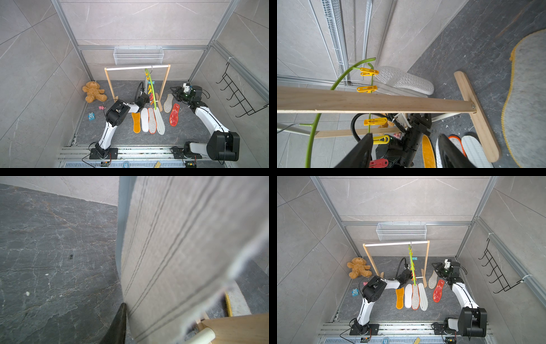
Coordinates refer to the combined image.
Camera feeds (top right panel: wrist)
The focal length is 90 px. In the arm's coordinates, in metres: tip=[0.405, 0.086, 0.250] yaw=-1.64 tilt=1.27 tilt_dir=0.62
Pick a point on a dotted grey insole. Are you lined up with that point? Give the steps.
Dotted grey insole: pixel (405, 81)
Going straight down, the gripper lands at: (509, 131)
Gap right in the image ≈ -0.162 m
Gap up in the image ≈ 0.129 m
Image right, in the arm's axes = (cos(yaw), sin(yaw)) = (cos(-1.64), sin(-1.64)) = (-0.069, -0.998)
Image up, in the arm's axes = (-sin(yaw), cos(yaw)) = (0.998, -0.069)
Move = gap right * image right + gap up * image up = -0.162 * (-0.069, -0.998) + 0.129 * (0.998, -0.069) = (0.140, 0.153) m
New position = tip + move = (0.405, 0.086) + (0.140, 0.153) = (0.545, 0.239) m
Length of the move = sqrt(0.140^2 + 0.153^2) = 0.207 m
Lined up (within 0.02 m)? 0.207 >= 0.02, so no
